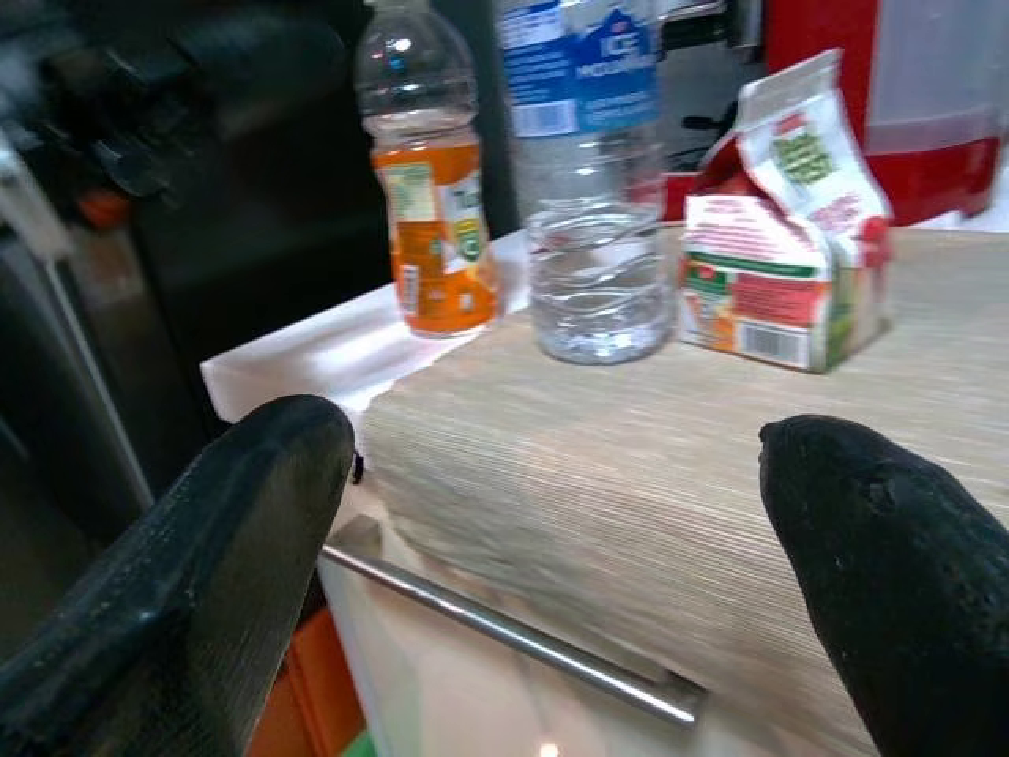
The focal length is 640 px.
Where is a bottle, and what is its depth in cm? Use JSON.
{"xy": [415, 82], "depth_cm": 30.6}
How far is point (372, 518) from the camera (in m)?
0.338
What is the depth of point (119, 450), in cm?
46.3
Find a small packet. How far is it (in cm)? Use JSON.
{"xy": [785, 240], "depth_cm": 24.6}
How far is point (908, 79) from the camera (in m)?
0.409
